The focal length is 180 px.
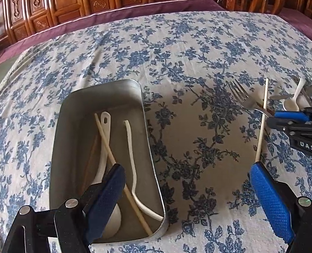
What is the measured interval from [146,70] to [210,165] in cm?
22.5

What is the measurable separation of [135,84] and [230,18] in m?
0.485

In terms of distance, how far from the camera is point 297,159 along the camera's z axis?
7.94 inches

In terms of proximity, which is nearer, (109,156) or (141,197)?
(141,197)

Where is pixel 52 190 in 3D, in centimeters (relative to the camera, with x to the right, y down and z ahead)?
(-11.6, 7.0, 17.0)

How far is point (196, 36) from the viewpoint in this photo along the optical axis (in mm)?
426

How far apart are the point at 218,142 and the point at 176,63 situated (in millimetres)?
196

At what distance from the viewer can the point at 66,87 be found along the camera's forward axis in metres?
0.357

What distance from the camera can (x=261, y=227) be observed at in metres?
0.163

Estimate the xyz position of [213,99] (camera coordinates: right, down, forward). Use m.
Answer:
(0.094, -0.043, 0.287)

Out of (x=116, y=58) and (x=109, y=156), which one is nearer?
(x=109, y=156)

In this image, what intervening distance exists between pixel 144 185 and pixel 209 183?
0.260 ft

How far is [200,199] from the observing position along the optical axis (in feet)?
0.651

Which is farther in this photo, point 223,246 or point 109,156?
point 109,156

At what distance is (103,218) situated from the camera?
0.281ft

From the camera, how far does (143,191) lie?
0.699 feet

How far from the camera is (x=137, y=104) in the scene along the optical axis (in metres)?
0.285
